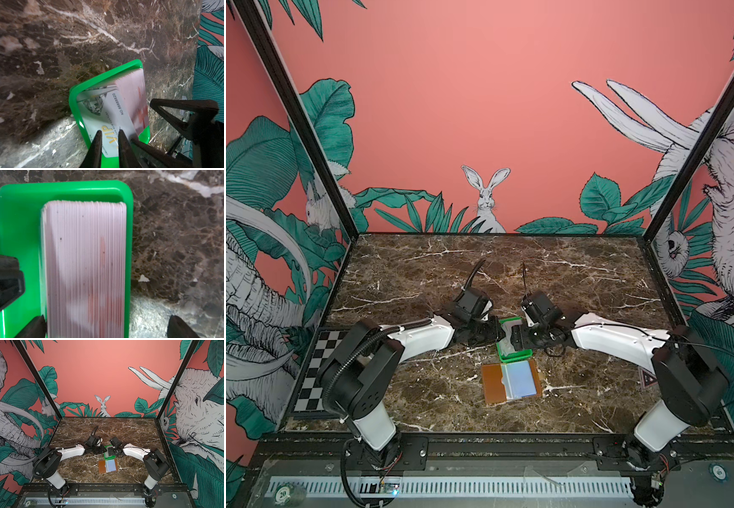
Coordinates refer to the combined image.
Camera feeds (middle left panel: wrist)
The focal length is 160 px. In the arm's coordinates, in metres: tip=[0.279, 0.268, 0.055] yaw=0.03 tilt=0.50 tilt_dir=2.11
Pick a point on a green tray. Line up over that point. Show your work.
Green tray: pixel (19, 207)
Spot straight below the gripper: (103, 325)
Gap right in the image ~ -0.067 m
Gap up in the image ~ 0.070 m
Image right, in the arm's axes = (cos(yaw), sin(yaw)) = (cos(0.03), sin(0.03)) = (1.000, 0.030)
Image up, in the arm's axes = (-sin(yaw), cos(yaw)) = (-0.030, 1.000)
Move = gap right * image right + gap up * image up = -0.067 * (1.000, 0.030) + 0.070 * (-0.030, 1.000) = (-0.069, 0.068) m
Target = tip + move = (0.279, 0.268) + (-0.069, 0.068) = (0.210, 0.336) m
Distance to move = sqrt((-0.069)**2 + 0.068**2) = 0.097 m
Lined up to begin with (within 0.02 m)? 0.097 >= 0.02, so no
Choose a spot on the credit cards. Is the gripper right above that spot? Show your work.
Credit cards: pixel (84, 260)
Spot straight below the gripper: (103, 325)
Gap right in the image ~ -0.011 m
Gap up in the image ~ 0.036 m
Image right, in the arm's axes = (cos(yaw), sin(yaw)) = (cos(0.03), sin(0.03)) = (1.000, 0.030)
Image up, in the arm's axes = (-sin(yaw), cos(yaw)) = (-0.030, 1.000)
Move = gap right * image right + gap up * image up = -0.011 * (1.000, 0.030) + 0.036 * (-0.030, 1.000) = (-0.012, 0.036) m
Target = tip + move = (0.279, 0.268) + (-0.012, 0.036) = (0.267, 0.304) m
Distance to move = sqrt((-0.012)**2 + 0.036**2) = 0.038 m
Lined up (within 0.02 m)? 0.038 >= 0.02, so no
